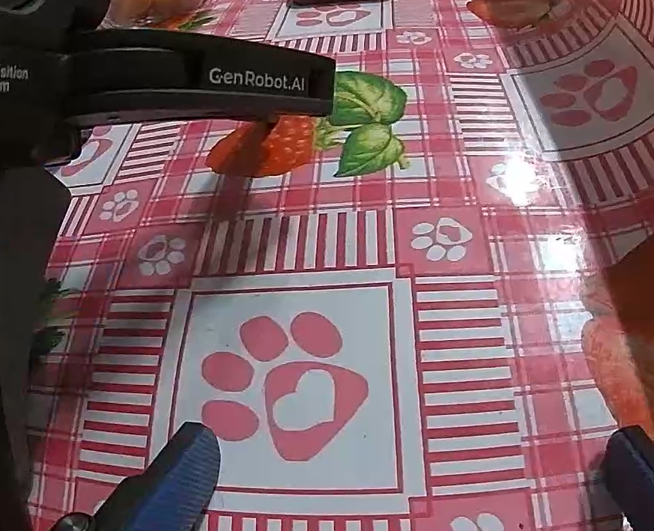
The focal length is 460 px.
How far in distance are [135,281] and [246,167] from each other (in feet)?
0.203

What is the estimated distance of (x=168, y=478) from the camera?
0.284 ft

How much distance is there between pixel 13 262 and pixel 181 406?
61 millimetres

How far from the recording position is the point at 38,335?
0.145 m

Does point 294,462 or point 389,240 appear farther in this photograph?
point 389,240

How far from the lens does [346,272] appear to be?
143 mm

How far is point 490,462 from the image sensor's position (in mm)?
101

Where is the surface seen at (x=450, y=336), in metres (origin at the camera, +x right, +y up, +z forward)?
(0.034, -0.020, 0.124)

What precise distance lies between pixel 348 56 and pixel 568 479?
21.6cm

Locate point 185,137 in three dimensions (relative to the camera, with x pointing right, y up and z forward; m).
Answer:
(-0.066, 0.058, 0.201)

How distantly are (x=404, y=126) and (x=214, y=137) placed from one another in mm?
83

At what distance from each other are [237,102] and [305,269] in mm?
59

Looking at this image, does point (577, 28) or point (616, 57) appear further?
point (577, 28)

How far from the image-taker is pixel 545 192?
0.151 meters

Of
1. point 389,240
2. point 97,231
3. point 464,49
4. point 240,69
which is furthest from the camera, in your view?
point 464,49

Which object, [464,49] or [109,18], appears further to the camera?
[109,18]

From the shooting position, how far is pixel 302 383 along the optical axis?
123 mm

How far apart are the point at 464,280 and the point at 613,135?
8.9cm

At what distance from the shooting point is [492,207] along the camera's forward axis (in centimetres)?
15.0

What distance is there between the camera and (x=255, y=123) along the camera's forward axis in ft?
0.650

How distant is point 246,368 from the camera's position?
128 millimetres

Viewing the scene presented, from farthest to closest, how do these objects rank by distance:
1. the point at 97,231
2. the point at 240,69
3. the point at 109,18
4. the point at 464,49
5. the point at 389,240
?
1. the point at 109,18
2. the point at 464,49
3. the point at 97,231
4. the point at 389,240
5. the point at 240,69

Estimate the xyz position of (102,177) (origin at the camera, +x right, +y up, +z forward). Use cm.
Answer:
(-10.4, 4.1, 19.3)
